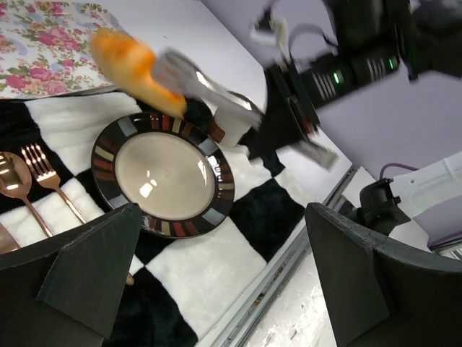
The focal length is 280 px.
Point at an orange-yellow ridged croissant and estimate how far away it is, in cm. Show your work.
Position in the image: (125, 61)
Opposite edges: (128, 93), (152, 50)
Size in pixels = sqrt((152 - 128)^2 + (93 - 50)^2) = 49 px
Actual size ≈ 6.4 cm
Distance from the camera = focal length * actual size / size in pixels = 280 * 6.4 / 49 = 36.6 cm
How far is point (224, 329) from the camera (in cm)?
36.6
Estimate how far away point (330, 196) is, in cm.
66.3
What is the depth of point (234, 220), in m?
0.463
